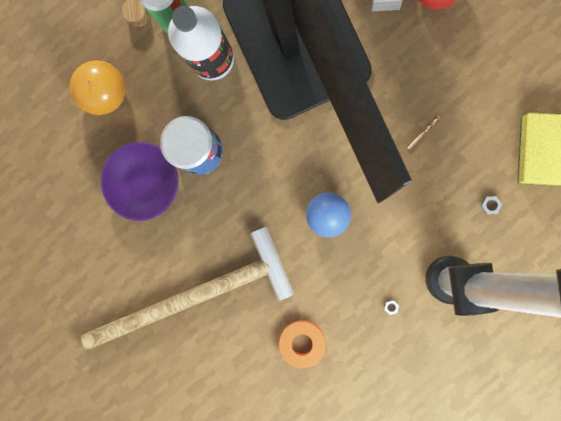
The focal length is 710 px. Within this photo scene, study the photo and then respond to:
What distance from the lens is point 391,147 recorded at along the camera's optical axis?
1.937 ft

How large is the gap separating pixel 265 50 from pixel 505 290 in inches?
21.19

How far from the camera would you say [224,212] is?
3.614ft

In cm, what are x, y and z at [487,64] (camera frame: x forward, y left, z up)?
(107.9, -31.3, 22.1)

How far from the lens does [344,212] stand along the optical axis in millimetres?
1030

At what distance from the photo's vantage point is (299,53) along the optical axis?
1.086 meters

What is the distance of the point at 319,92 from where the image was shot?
108.7cm

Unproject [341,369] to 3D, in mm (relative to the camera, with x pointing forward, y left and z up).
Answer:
(1080, -93, -241)

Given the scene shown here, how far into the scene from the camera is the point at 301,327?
106.8 cm

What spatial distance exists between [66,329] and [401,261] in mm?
529

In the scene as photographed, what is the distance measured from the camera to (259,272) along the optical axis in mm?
1070

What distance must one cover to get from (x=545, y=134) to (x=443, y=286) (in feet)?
0.883

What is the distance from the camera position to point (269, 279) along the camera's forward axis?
107.8cm

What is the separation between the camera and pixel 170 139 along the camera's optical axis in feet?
3.280

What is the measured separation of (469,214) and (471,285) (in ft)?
0.825

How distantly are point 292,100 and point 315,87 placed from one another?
0.041 meters

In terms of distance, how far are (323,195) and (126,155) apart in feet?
1.022

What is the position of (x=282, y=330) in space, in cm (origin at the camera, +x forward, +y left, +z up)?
(108.9, -0.3, -18.3)
